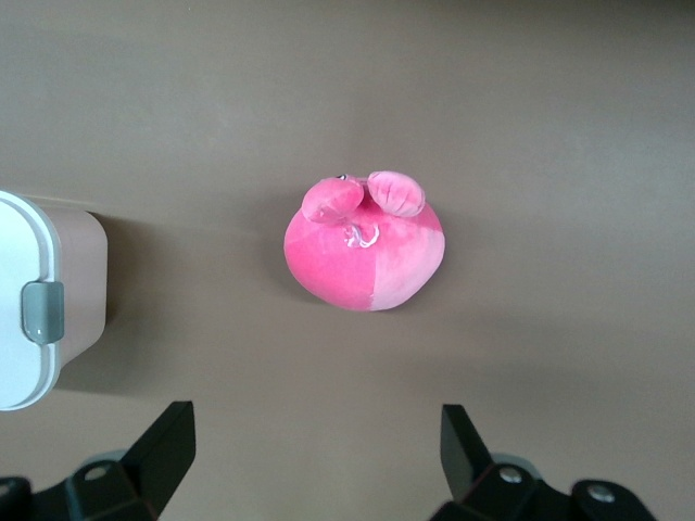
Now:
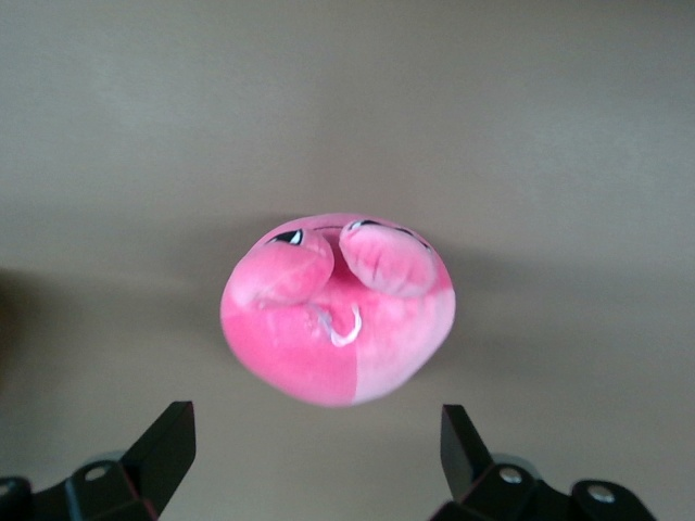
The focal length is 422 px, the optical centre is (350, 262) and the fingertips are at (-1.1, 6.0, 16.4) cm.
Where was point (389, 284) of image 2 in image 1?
[395, 203]
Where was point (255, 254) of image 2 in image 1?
[319, 184]
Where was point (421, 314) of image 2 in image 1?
[418, 238]
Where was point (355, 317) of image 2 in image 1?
[375, 229]
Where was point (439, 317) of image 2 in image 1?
[431, 246]
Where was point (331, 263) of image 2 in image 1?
[362, 193]
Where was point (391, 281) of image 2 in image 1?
[397, 201]
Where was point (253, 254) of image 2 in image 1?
[317, 184]
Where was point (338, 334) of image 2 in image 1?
[364, 241]
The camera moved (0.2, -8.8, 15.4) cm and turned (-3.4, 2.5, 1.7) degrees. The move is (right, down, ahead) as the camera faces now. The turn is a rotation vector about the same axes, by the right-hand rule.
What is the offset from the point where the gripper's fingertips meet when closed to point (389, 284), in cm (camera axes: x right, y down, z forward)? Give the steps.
In image 1: (395, 203)
Lens distortion: small
Without the rotation = (395, 203) rotated by (3.4, -2.5, -1.7) degrees = (375, 176)
Disparity in y = 176 − 284 = -108 px
Pixels from centre = 176 − 262 = -86 px
Depth = (focal length × move down − pixels from centre × move ahead) / disparity = (422 × (-8.8) − (-86) × 15.4) / (-108) = (-3713.6 − (-1324.4)) / (-108) = -2389.2 / (-108) = 22.1 cm
Right of the camera = (x − centre x) × depth / focal length = (389 − 350) × 22.1 / 422 = 2.0 cm
Down from the camera = (y − centre y) × depth / focal length = (284 − 262) × 22.1 / 422 = 1.2 cm
Offset = (right, down, depth) − fingertips = (2.0, 1.2, 22.1) − (-1.1, 6.0, 16.4) = (3.1, -4.8, 5.7) cm
If I closed now, would that point be between the fingertips? no
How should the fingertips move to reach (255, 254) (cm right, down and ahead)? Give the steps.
In image 1: (319, 184)
Lens distortion: small
Without the rotation = (319, 184) rotated by (3.4, -2.5, -1.7) degrees = (297, 159)
Disparity in y = 159 − 254 = -95 px
Pixels from centre = 159 − 262 = -103 px
Depth = (focal length × move down − pixels from centre × move ahead) / disparity = (422 × (-8.8) − (-103) × 15.4) / (-95) = (-3713.6 − (-1586.2)) / (-95) = -2127.4 / (-95) = 22.4 cm
Right of the camera = (x − centre x) × depth / focal length = (255 − 350) × 22.4 / 422 = -5.0 cm
Down from the camera = (y − centre y) × depth / focal length = (254 − 262) × 22.4 / 422 = -0.4 cm
Offset = (right, down, depth) − fingertips = (-5.0, -0.4, 22.4) − (-1.1, 6.0, 16.4) = (-3.9, -6.4, 6.0) cm
If I closed now, would that point be between the fingertips? no
